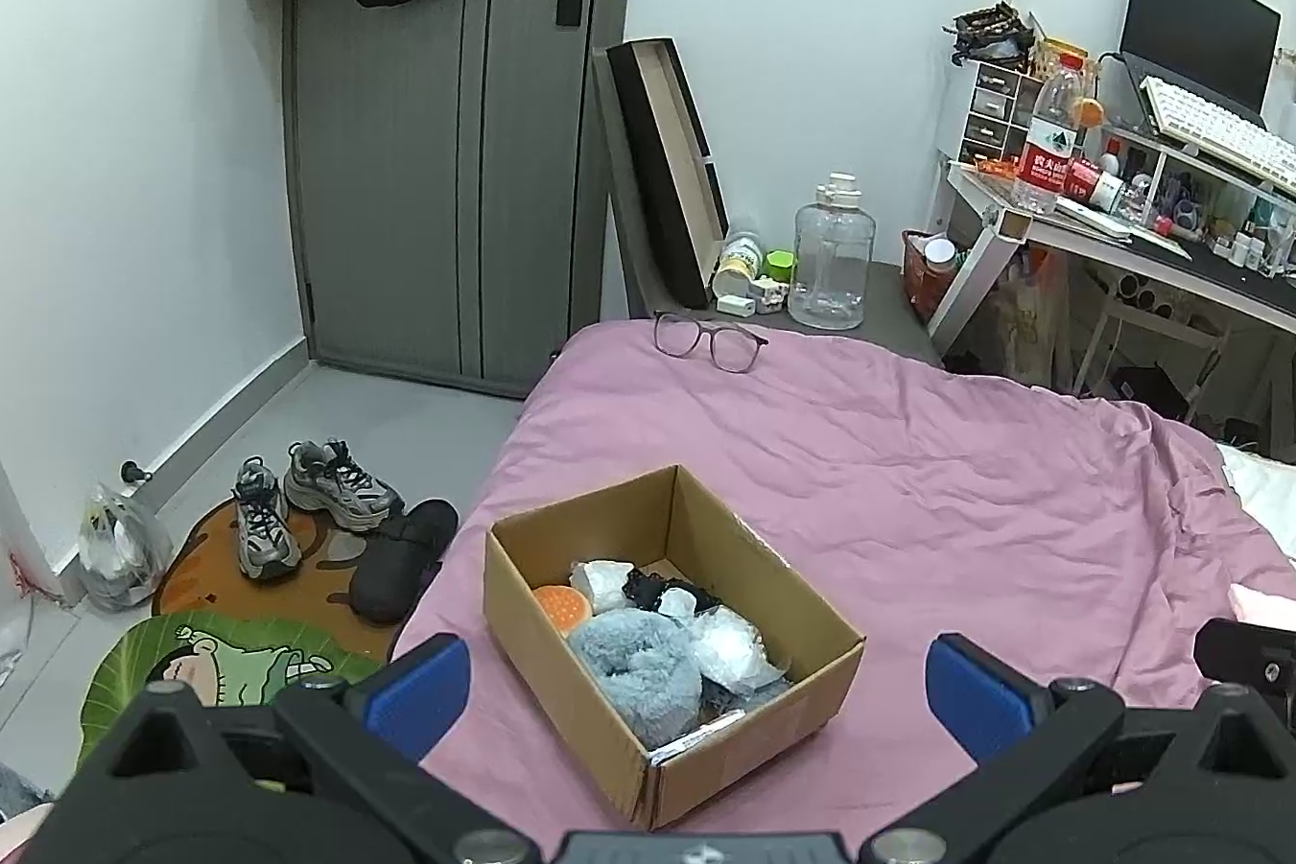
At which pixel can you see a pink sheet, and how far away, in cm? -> (x=948, y=480), 70.0cm
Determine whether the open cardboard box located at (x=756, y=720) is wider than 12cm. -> yes
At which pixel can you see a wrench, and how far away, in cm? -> no wrench in view
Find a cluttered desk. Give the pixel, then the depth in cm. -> (x=1188, y=212), 102.0cm
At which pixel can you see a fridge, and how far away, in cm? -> fridge not visible
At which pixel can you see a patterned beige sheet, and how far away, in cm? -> not in frame
